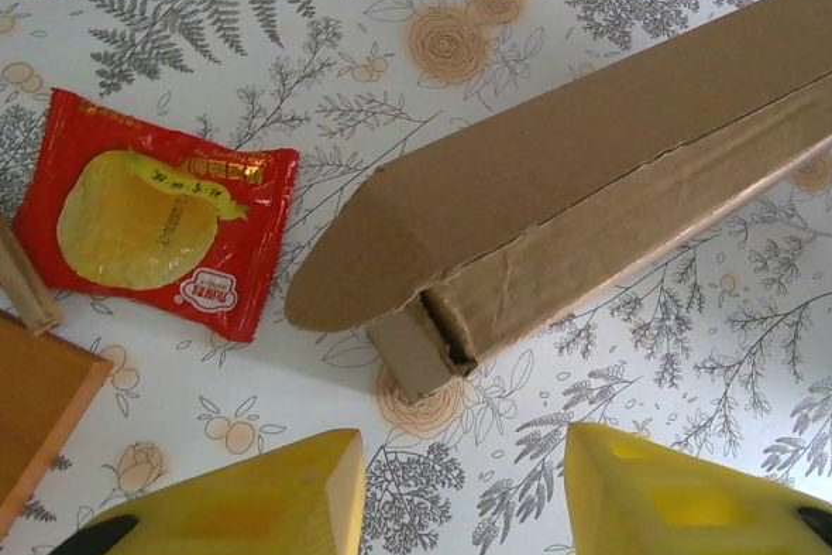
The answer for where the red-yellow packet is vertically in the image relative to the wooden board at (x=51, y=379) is up.
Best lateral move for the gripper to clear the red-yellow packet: right.
